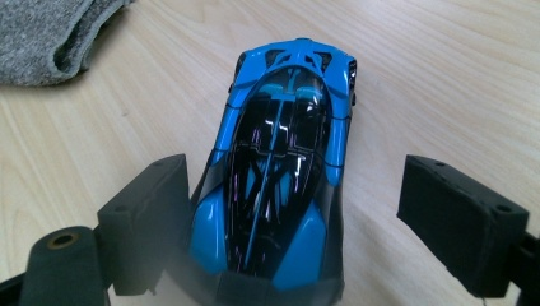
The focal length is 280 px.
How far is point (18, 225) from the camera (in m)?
0.16
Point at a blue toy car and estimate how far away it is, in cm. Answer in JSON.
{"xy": [262, 253], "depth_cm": 10.5}
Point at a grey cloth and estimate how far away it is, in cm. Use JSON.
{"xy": [50, 28], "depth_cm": 21.2}
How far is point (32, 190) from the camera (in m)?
0.17
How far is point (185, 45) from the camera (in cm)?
20.8
